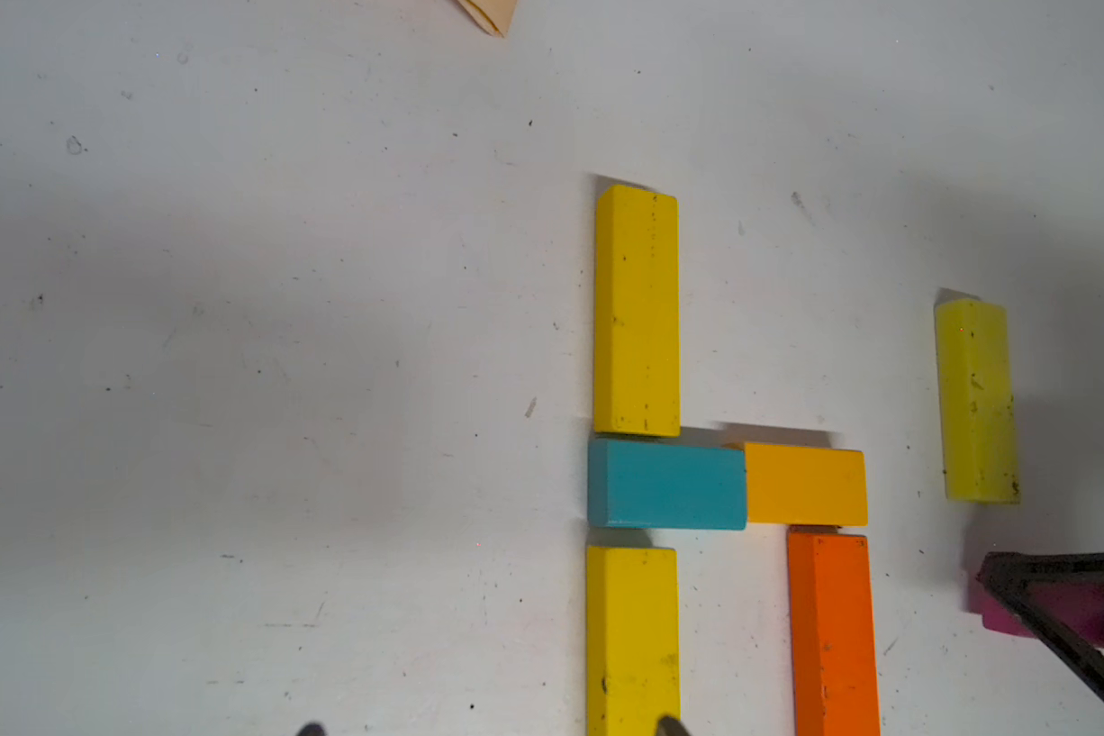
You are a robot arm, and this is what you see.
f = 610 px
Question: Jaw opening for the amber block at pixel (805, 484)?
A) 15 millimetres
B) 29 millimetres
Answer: B

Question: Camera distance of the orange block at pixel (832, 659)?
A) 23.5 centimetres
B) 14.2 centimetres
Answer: A

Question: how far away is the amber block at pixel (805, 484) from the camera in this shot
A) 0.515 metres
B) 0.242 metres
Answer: B

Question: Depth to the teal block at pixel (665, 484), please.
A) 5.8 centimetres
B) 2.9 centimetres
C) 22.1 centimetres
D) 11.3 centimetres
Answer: C

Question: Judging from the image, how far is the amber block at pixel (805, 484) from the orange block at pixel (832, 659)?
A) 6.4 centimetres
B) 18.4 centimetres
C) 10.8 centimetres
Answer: A

